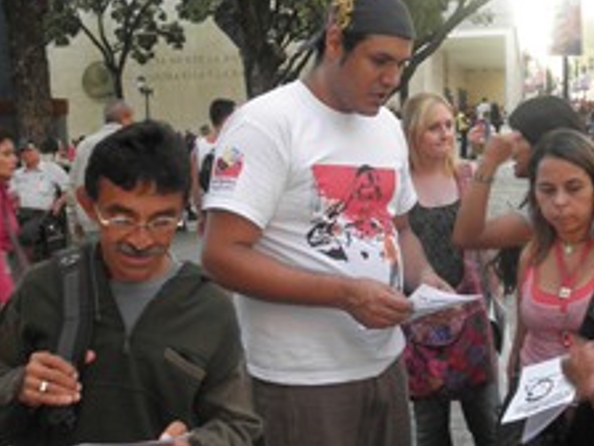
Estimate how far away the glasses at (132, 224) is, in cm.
166.6
